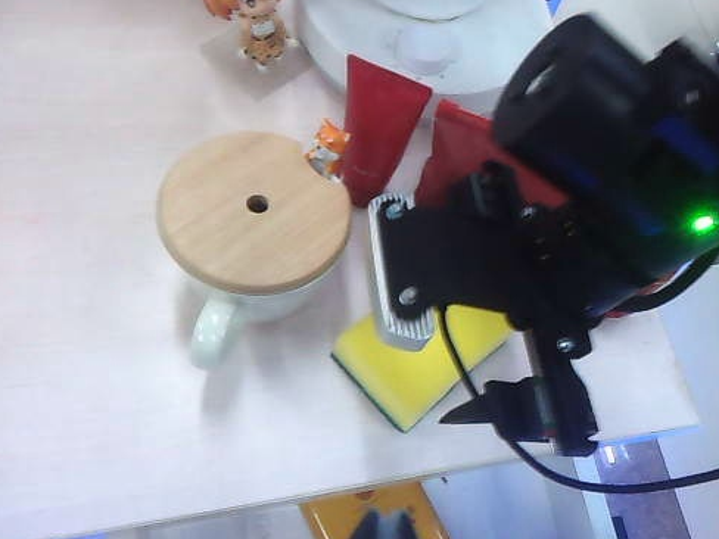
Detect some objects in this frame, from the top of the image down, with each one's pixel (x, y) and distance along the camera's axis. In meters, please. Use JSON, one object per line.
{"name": "red tube", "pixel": [383, 106], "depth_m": 0.408}
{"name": "small orange fox figurine", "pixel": [326, 153], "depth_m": 0.394}
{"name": "white mug with wooden lid", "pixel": [245, 215], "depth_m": 0.369}
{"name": "yellow sponge", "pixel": [404, 386], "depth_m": 0.401}

